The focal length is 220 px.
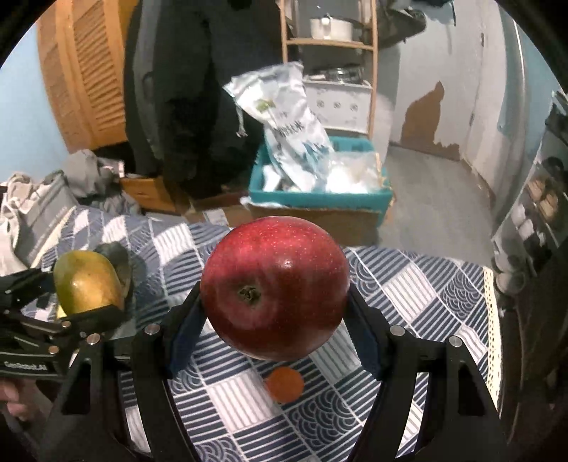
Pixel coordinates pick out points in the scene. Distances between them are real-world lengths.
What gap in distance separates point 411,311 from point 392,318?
3.6 centimetres

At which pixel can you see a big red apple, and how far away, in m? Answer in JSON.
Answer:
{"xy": [274, 288], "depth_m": 0.074}

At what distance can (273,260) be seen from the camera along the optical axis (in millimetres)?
76

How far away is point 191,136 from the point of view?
56.4 cm

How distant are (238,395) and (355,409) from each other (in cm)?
15.4

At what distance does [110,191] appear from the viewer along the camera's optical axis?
84.2 cm

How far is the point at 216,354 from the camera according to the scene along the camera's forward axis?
0.262m

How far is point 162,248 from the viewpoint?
37.6 centimetres

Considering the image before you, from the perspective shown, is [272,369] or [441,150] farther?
[441,150]

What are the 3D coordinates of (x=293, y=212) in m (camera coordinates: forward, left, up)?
(0.534, -0.045, 0.042)

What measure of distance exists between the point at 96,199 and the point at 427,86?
2.039 m

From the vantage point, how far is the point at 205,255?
1.182 ft

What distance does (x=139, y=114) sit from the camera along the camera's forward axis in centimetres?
51.9

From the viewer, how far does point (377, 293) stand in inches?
11.71

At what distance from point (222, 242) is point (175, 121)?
1.828 ft

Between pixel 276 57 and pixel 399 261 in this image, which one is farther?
pixel 276 57

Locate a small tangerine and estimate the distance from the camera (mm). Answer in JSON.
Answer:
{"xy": [284, 383], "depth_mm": 205}

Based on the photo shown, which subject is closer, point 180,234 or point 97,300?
point 97,300

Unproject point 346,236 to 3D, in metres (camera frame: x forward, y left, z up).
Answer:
(0.590, -0.201, -0.019)
